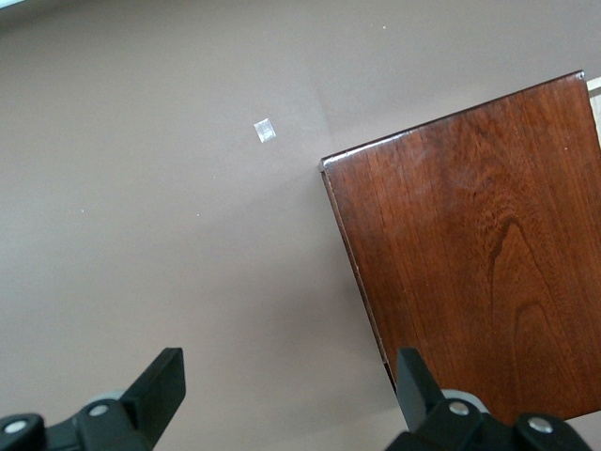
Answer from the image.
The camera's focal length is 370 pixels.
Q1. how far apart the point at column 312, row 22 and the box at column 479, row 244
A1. 39.3cm

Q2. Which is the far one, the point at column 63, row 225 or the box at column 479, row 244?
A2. the point at column 63, row 225

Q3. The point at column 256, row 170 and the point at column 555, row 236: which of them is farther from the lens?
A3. the point at column 256, row 170

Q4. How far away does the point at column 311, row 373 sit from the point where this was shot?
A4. 59.9cm

